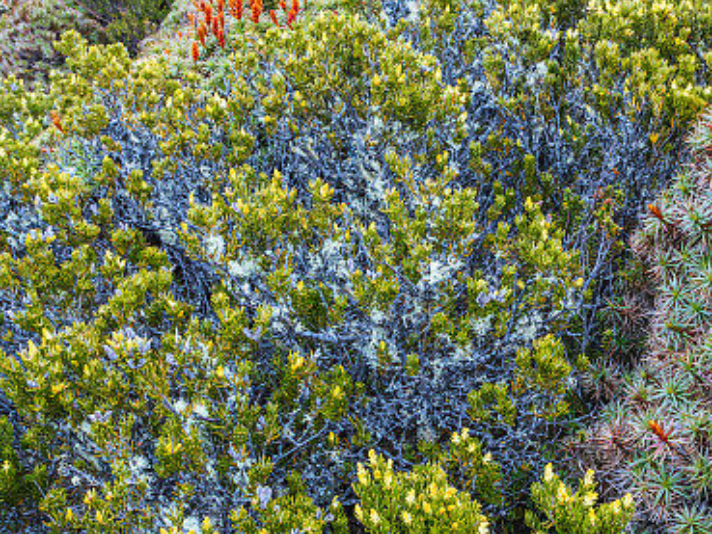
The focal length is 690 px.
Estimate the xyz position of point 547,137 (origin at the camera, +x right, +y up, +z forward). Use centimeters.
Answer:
(162, 109, 555)

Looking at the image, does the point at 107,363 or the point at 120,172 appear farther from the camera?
the point at 120,172

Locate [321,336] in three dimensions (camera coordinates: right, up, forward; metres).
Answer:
(-0.19, -0.40, 4.36)

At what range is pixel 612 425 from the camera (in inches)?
161

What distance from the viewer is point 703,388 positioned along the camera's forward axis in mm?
3897

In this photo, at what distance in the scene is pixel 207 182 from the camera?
5.35 metres

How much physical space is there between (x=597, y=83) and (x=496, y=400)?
281cm

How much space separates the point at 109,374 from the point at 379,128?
2.41m

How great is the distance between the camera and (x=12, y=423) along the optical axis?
16.1 ft

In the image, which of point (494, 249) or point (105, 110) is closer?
point (494, 249)

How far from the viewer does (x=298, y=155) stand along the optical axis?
5622mm

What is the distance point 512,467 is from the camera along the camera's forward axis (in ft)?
13.9

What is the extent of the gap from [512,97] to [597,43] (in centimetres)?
86

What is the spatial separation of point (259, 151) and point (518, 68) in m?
2.34

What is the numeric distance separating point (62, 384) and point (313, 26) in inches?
137

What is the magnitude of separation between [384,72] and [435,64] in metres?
0.40

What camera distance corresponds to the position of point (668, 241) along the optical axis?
4396 millimetres

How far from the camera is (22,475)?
179 inches

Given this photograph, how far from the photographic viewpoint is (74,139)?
22.8 feet

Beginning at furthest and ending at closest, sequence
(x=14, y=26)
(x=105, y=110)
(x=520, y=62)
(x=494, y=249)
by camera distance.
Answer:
(x=14, y=26), (x=105, y=110), (x=520, y=62), (x=494, y=249)

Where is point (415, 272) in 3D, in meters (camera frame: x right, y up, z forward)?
(0.38, -0.02, 4.14)

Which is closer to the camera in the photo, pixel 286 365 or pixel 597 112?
pixel 286 365

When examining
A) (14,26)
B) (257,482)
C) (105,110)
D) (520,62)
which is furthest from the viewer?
(14,26)
